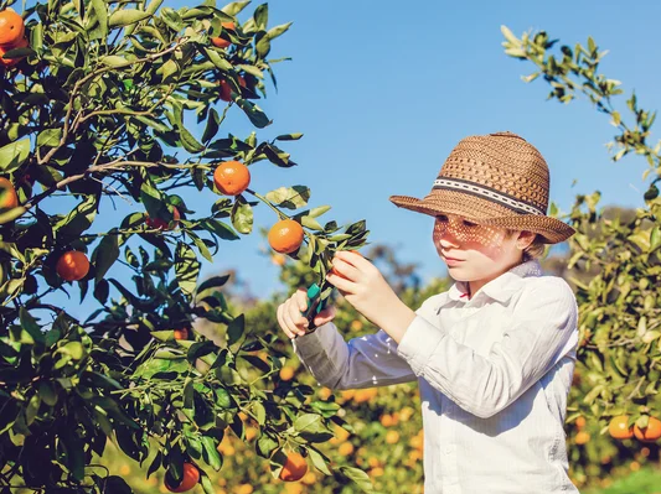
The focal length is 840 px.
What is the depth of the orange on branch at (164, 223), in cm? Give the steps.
Opposite edges: (146, 224), (180, 213)
True span ≈ 8.5 cm
Apparent span = √((180 − 146)² + (224 − 213)²) = 36 px
Distance from the camera = focal length × true span / apparent span = 840 × 8.5 / 36 = 198.3 cm
